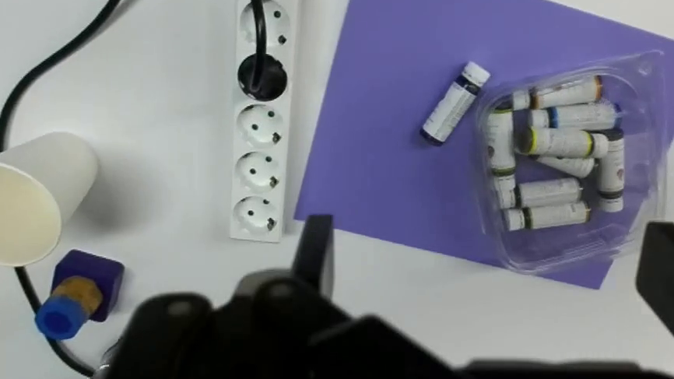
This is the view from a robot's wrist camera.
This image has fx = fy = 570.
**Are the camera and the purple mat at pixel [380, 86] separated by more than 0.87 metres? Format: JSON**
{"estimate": false}

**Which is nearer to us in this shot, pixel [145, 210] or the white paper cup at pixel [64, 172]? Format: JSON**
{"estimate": "white paper cup at pixel [64, 172]"}

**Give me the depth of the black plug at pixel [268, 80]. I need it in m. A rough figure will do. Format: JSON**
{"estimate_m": 0.47}

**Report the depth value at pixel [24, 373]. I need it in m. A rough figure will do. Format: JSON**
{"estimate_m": 0.65}

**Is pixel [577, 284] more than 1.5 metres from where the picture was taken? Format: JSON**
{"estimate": false}

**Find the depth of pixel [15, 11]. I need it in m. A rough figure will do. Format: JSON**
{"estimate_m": 0.49}

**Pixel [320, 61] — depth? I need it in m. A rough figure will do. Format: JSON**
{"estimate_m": 0.50}

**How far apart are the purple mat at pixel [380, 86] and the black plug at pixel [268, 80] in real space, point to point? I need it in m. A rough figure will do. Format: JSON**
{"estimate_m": 0.10}

